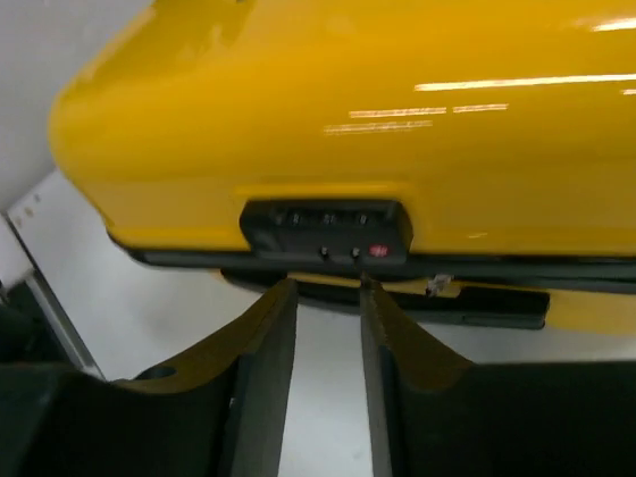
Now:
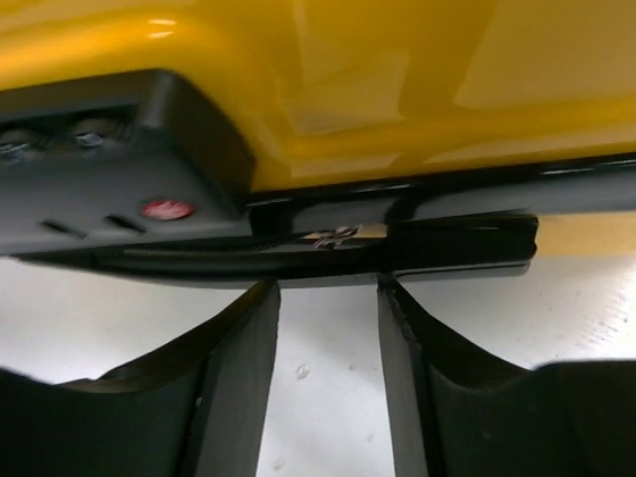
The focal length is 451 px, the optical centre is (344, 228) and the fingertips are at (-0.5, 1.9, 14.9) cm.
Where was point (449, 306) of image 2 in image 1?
[497, 348]
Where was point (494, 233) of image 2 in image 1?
[522, 297]
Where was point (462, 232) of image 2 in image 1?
[505, 294]
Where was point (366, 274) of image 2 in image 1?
[445, 313]
